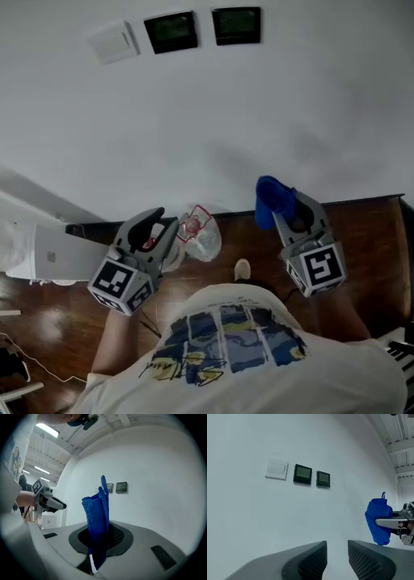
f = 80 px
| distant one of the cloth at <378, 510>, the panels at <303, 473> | panels |
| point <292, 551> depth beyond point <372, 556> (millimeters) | 32 |
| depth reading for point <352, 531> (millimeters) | 488 |
